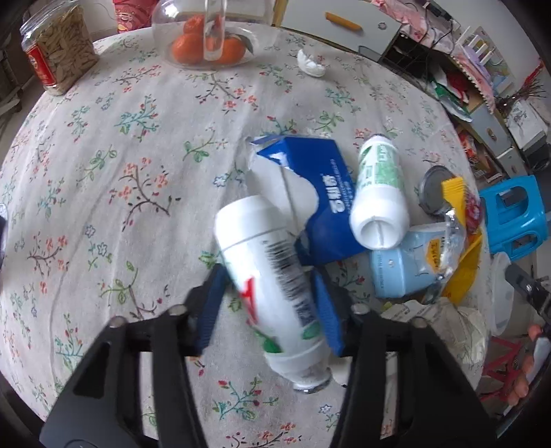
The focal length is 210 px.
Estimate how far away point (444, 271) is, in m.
0.110
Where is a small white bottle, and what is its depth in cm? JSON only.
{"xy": [264, 270], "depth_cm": 9.6}
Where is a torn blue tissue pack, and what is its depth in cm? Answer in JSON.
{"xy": [314, 200], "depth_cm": 13.4}
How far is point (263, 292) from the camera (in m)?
0.094
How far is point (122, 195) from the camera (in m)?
0.125
